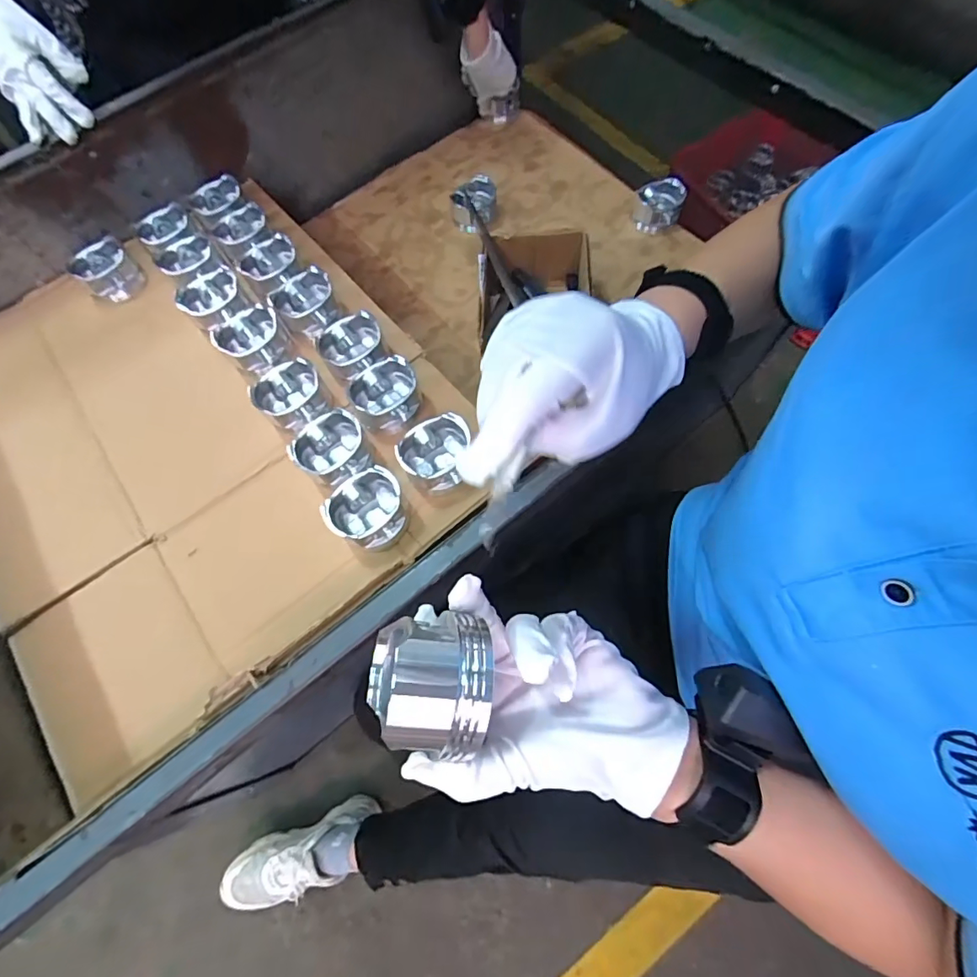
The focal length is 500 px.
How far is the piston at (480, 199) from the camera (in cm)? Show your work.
Edges: (473, 176), (473, 231)
Physical size ≈ 9.2 cm
Size in the image = 231 - 176 = 55 px
Depth = focal length * physical size / size in the image = 500 * 9.2 / 55 = 83.6 cm
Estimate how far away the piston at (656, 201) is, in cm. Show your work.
Edges: (660, 178), (660, 232)
Physical size ≈ 8.7 cm
Size in the image = 232 - 178 = 54 px
Depth = focal length * physical size / size in the image = 500 * 8.7 / 54 = 80.6 cm
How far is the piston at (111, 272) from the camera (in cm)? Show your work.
Edges: (83, 248), (133, 298)
Physical size ≈ 9.8 cm
Size in the image = sqrt((133 - 83)^2 + (298 - 248)^2) = 71 px
Depth = focal length * physical size / size in the image = 500 * 9.8 / 71 = 69.0 cm
